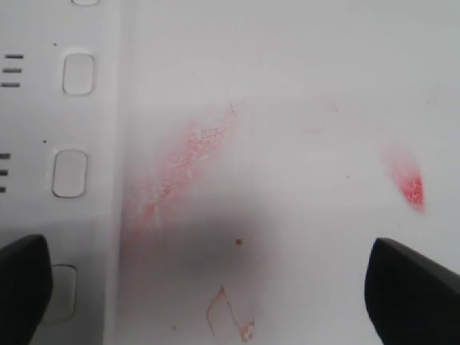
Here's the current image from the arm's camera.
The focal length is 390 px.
is the faint pink stain at (404, 167) on the gripper's right side Answer: yes
tell me up or down in the wrist image to point at the faint pink stain at (404, 167) Answer: up
How much more forward travel do the fingers need to be level with the faint pink stain at (404, 167)? Answer: 7.7 cm
